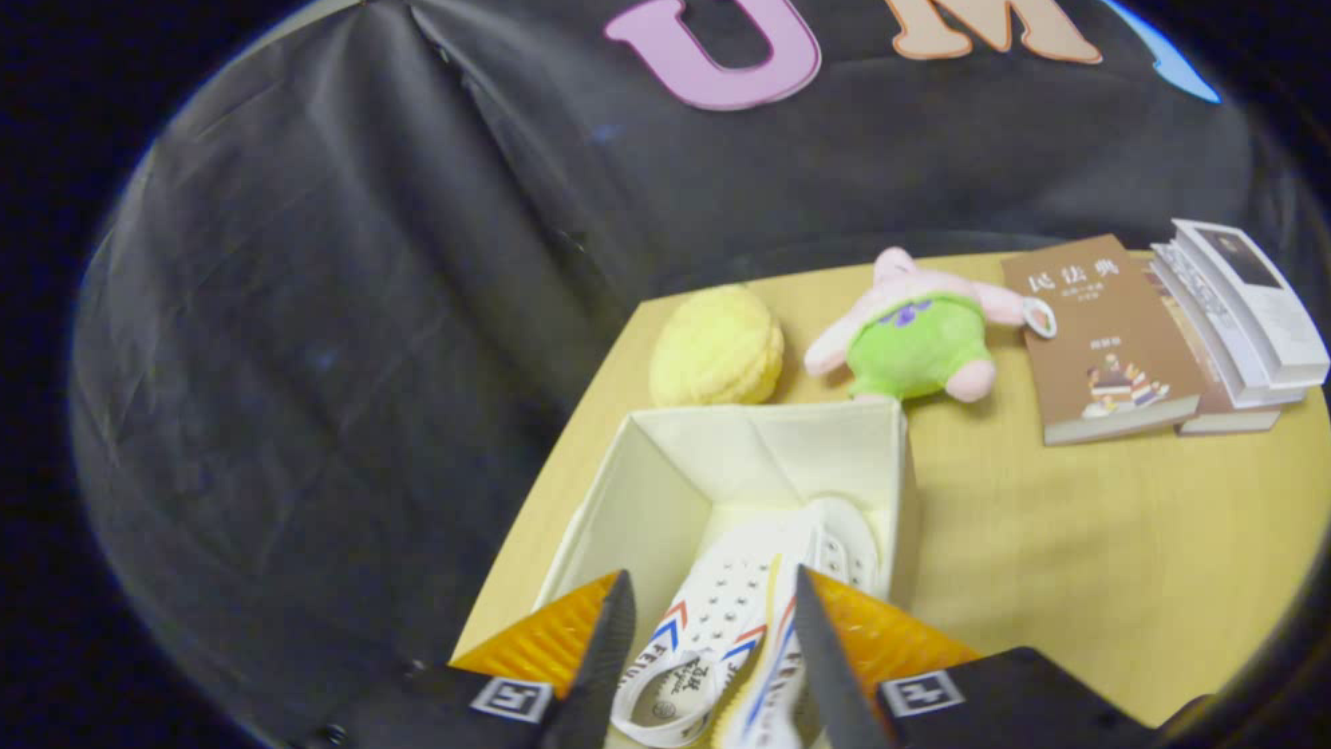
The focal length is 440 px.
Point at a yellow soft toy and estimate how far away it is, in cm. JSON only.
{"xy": [721, 341], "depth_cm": 48.1}
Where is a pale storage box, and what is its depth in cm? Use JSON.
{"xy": [709, 464], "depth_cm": 34.3}
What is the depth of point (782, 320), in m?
0.596
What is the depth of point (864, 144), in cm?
56.9
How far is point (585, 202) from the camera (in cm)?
83.3
